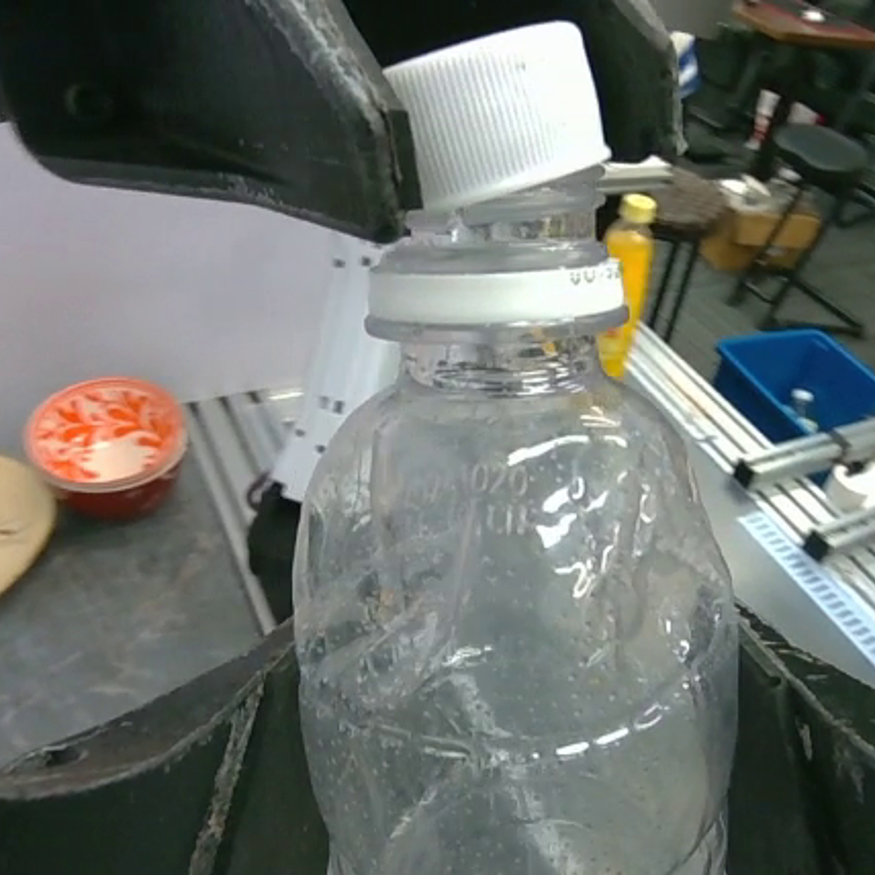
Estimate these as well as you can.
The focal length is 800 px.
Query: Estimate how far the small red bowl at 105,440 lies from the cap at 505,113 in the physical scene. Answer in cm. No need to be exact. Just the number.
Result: 70
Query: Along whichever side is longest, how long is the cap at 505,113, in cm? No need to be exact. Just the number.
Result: 2
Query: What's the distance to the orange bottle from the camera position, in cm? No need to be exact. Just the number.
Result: 83
